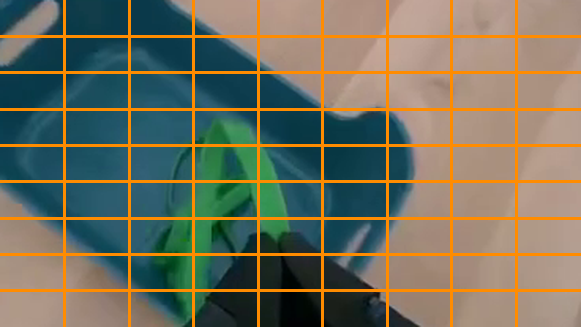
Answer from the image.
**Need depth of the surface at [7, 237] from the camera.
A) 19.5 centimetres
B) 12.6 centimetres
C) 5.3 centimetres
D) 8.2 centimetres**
A) 19.5 centimetres

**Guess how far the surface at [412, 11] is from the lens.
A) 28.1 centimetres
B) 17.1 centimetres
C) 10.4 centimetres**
A) 28.1 centimetres

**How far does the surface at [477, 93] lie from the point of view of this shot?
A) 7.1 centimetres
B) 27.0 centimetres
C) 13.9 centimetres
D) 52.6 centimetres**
B) 27.0 centimetres

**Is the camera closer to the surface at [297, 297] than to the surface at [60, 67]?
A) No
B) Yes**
B) Yes

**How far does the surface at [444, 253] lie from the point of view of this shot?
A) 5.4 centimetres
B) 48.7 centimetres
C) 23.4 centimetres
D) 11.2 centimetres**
C) 23.4 centimetres

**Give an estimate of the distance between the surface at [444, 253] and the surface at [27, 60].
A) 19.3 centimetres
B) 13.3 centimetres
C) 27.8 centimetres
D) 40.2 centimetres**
A) 19.3 centimetres

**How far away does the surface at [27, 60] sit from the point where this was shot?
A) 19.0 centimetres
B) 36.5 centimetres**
A) 19.0 centimetres

